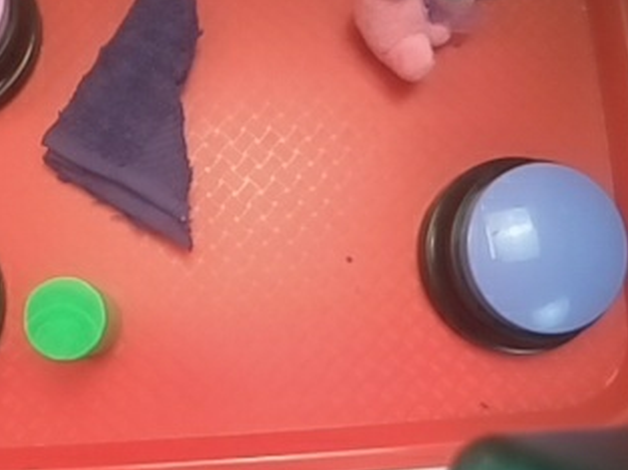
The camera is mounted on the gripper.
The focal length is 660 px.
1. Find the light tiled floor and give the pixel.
not visible
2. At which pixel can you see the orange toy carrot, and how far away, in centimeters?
not in view
3. Locate a pink plush toy and estimate the distance from the camera (centimeters).
column 416, row 5, 30.4 centimetres
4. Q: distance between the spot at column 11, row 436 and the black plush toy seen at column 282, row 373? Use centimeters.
not in this picture
